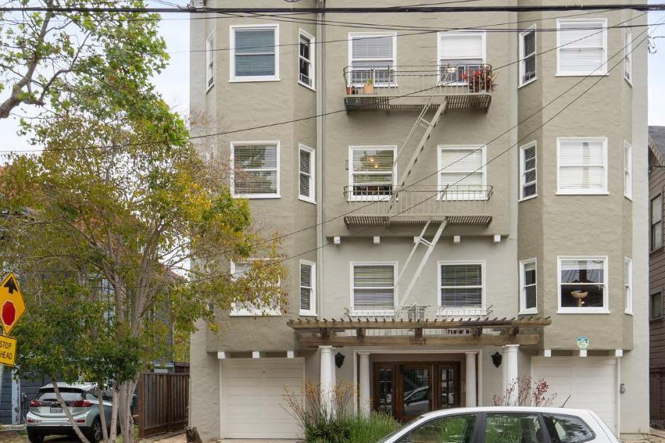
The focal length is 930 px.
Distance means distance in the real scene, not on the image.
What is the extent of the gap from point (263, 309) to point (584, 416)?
29.0ft

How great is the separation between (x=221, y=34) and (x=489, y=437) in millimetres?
15257

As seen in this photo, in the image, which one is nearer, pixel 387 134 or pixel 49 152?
pixel 49 152

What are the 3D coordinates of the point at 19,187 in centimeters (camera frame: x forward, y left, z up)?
(1591, 510, 55)

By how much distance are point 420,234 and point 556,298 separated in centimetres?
368

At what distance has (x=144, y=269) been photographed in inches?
680

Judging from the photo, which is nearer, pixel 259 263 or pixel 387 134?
pixel 259 263

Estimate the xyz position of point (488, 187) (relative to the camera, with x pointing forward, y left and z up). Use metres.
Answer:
(23.08, -3.88, 0.84)

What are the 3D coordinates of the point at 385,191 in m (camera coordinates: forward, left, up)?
(23.54, -1.35, 0.77)

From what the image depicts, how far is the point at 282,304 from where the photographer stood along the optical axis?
17.9 m

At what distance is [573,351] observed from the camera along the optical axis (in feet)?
73.2

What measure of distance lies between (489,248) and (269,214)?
5560 mm

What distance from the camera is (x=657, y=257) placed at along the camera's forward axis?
3220cm

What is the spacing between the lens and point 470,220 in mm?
22775

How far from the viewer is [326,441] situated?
19141 mm

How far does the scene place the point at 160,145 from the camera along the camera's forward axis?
54.4ft

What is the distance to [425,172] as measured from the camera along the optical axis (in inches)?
927

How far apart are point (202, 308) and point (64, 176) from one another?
3482mm

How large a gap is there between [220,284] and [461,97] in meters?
8.62

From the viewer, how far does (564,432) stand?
440 inches

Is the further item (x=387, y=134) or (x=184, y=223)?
(x=387, y=134)
